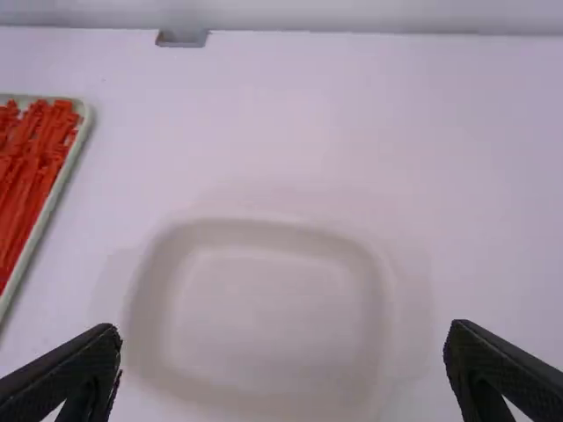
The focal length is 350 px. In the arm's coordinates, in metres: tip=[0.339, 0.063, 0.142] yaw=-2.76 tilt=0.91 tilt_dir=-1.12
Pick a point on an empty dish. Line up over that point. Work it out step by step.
Empty dish: pixel (265, 300)
Spot straight below the gripper: (306, 366)
Offset right in the image: about -0.031 m
Offset up in the image: about 0.049 m
Image right, in the arm's axes = (cos(yaw), sin(yaw)) = (cos(-2.76), sin(-2.76)) = (-0.928, -0.372)
Image up, in the arm's axes = (-sin(yaw), cos(yaw)) = (0.372, -0.928)
Move = offset right * image right + offset up * image up = -0.031 * (-0.928, -0.372) + 0.049 * (0.372, -0.928) = (0.047, -0.034) m
New position = tip + move = (0.339, 0.063) + (0.047, -0.034) = (0.386, 0.029) m
Length of the move = sqrt(0.047^2 + (-0.034)^2) = 0.058 m
Lined up before the move (within 0.02 m)? 0.058 >= 0.02, so no
